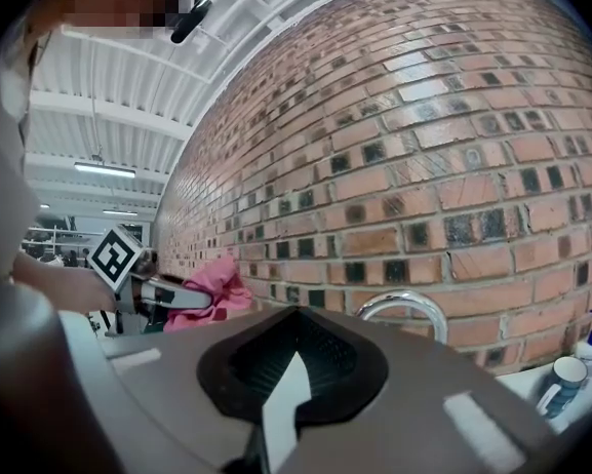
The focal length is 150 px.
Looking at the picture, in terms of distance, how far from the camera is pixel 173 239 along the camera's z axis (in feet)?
4.863

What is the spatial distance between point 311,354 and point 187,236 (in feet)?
4.298

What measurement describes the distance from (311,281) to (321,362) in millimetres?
287

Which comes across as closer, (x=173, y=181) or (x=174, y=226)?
(x=174, y=226)

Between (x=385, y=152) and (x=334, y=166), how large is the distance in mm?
113

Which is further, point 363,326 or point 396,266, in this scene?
point 396,266

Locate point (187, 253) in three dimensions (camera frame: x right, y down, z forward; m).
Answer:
(-0.847, 0.137, 1.063)

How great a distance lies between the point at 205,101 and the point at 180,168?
0.950m

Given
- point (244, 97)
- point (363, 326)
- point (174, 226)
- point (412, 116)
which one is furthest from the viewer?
point (174, 226)

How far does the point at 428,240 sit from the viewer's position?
0.217m

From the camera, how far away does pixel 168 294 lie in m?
0.175

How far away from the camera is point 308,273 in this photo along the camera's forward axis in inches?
14.55

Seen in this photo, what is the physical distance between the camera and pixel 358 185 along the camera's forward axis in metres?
0.296

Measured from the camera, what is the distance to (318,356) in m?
0.082

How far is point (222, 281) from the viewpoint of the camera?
23.3 cm

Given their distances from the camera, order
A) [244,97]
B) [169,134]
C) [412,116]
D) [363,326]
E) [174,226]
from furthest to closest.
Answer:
[169,134], [174,226], [244,97], [412,116], [363,326]

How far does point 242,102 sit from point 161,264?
318.8 cm

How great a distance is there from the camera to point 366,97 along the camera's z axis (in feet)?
0.894

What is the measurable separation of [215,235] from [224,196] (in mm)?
192

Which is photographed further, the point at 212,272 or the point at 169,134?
the point at 169,134

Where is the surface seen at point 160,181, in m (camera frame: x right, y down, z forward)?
(-3.299, -1.339, 2.925)

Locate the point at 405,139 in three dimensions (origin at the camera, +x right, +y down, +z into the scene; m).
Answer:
(0.214, -0.189, 0.232)

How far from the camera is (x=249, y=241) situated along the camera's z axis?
51.9cm
